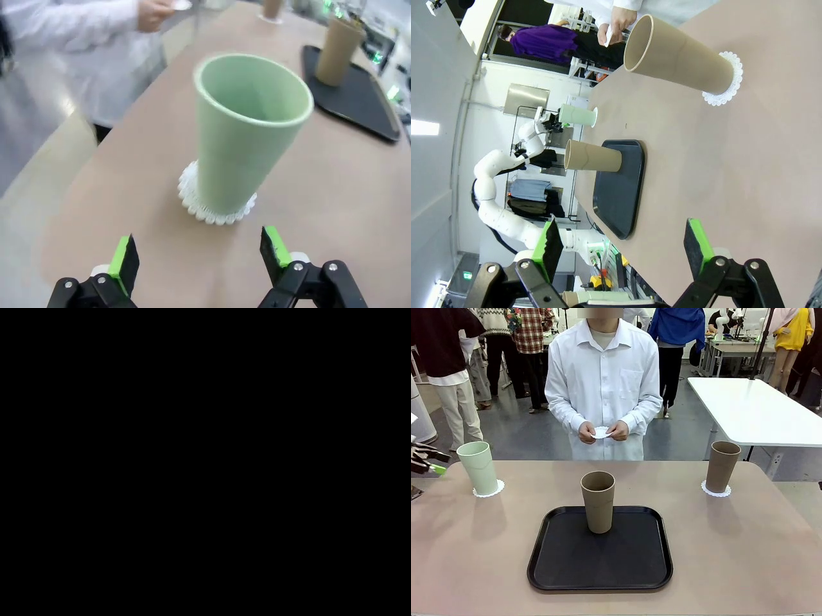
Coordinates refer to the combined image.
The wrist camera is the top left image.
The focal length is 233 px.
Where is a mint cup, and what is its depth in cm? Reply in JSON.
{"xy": [247, 135], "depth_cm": 13.5}
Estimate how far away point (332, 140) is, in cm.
34.8
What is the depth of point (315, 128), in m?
0.361
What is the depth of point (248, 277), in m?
0.212
